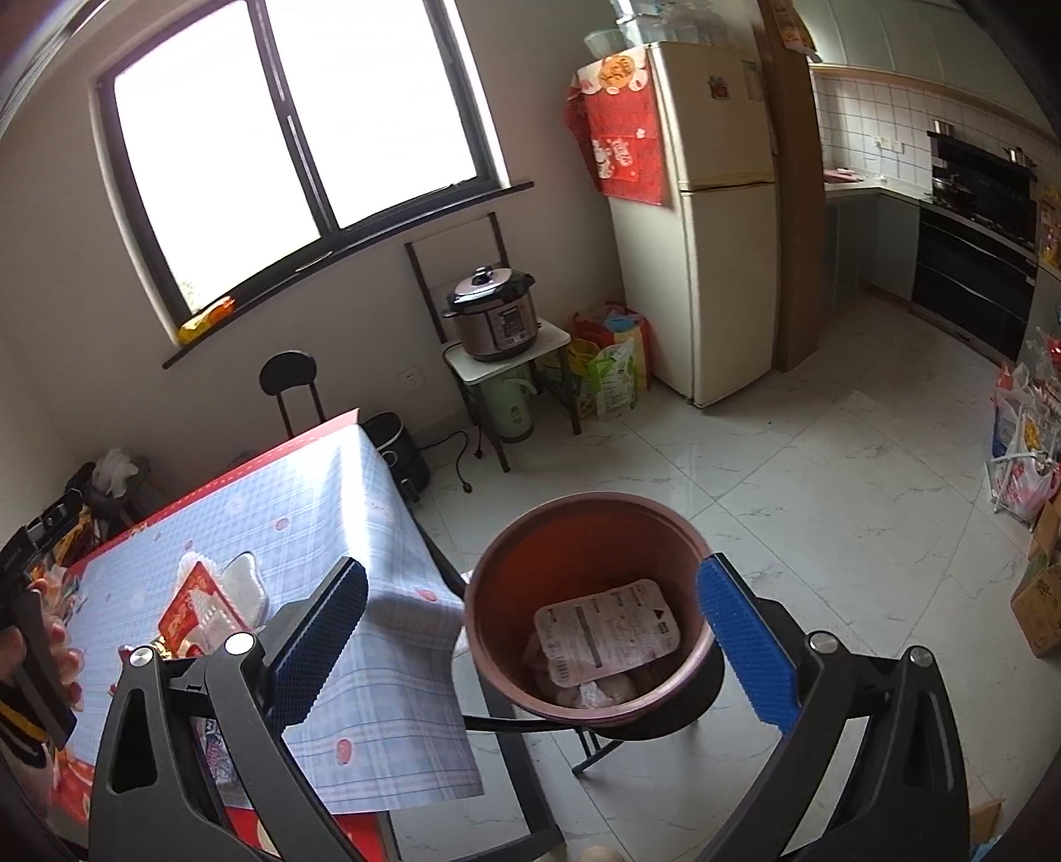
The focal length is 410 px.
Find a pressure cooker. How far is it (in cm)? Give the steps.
Position in the image: (495, 315)
Edges: (451, 319), (534, 309)
Apparent size = √((534 − 451)² + (319 − 309)²) = 84 px
Actual size ≈ 26.9 cm
Depth = focal length × actual size ÷ apparent size = 410 × 26.9 ÷ 84 = 131.3 cm
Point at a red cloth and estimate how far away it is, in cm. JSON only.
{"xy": [621, 133], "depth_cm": 106.2}
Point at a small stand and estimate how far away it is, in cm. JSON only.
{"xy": [528, 356], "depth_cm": 130.7}
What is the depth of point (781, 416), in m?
1.394
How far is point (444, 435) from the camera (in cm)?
179.3
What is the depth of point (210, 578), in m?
0.347
